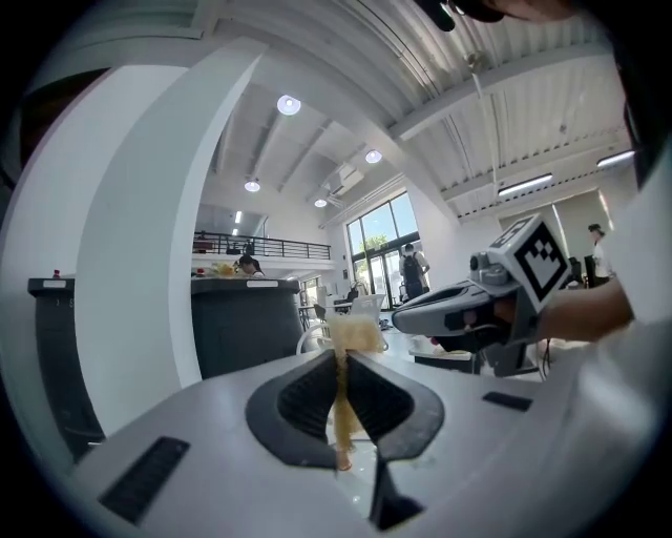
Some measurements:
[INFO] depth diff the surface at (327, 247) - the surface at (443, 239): 3.5 metres
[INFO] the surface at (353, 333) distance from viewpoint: 0.1 metres
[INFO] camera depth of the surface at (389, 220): 6.1 metres
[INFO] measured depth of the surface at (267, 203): 5.8 metres
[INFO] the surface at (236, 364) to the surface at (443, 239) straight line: 5.4 metres
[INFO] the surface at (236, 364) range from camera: 0.5 metres
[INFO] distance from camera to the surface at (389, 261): 6.2 metres
